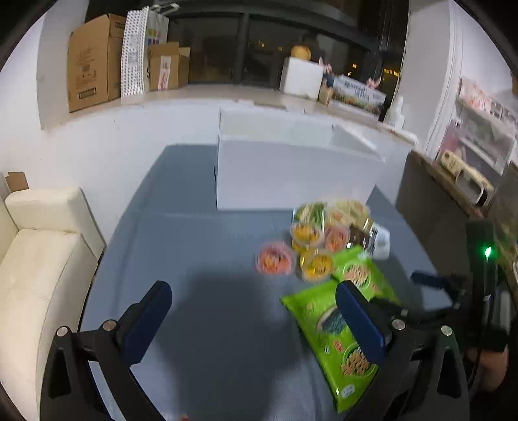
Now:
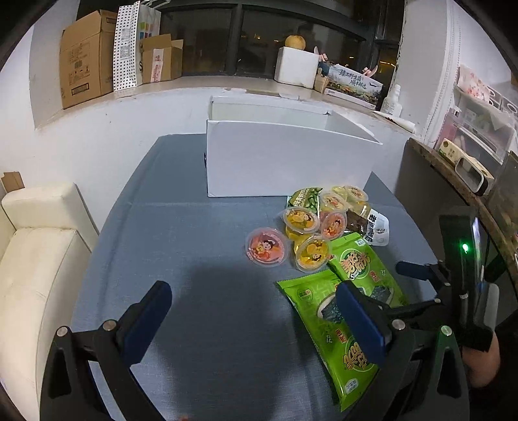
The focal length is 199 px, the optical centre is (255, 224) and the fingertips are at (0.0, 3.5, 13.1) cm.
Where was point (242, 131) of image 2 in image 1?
[253, 149]
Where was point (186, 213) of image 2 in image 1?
[196, 225]
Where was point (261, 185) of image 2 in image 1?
[269, 199]
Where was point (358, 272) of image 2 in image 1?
[359, 284]
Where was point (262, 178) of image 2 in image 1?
[270, 193]
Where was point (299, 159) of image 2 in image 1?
[306, 175]
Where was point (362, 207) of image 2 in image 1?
[364, 221]
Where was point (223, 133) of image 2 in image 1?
[233, 150]
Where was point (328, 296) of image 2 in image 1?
[328, 308]
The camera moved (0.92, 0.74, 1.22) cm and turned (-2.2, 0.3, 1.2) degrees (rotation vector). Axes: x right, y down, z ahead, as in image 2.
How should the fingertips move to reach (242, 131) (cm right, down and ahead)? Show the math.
In image 1: (253, 149)
Lens distortion: small
Without the rotation = (253, 149) rotated by (2.2, -0.3, -1.2) degrees = (250, 140)
Disparity in y = 140 - 131 = 9 px, too small to triangulate
Depth ≈ 22.8 cm
Right of the camera ≈ -1.5 cm
Down from the camera ≈ -11.4 cm
Offset = (right, down, depth) - fingertips = (-1.5, -11.4, 22.8) - (0.0, 3.5, 13.1) = (-1.5, -14.9, 9.7) cm
Would closing now pinch that exact spot? no
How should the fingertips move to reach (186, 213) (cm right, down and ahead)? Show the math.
In image 1: (196, 225)
Lens distortion: small
Without the rotation = (196, 225) rotated by (2.2, -0.3, -1.2) degrees = (195, 219)
Disparity in x = 195 - 186 = 9 px, too small to triangulate
Depth ≈ 26.6 cm
Right of the camera ≈ -9.6 cm
Down from the camera ≈ -1.4 cm
Offset = (right, down, depth) - fingertips = (-9.6, -1.4, 26.6) - (0.0, 3.5, 13.1) = (-9.6, -4.9, 13.5) cm
Would closing now pinch that exact spot? no
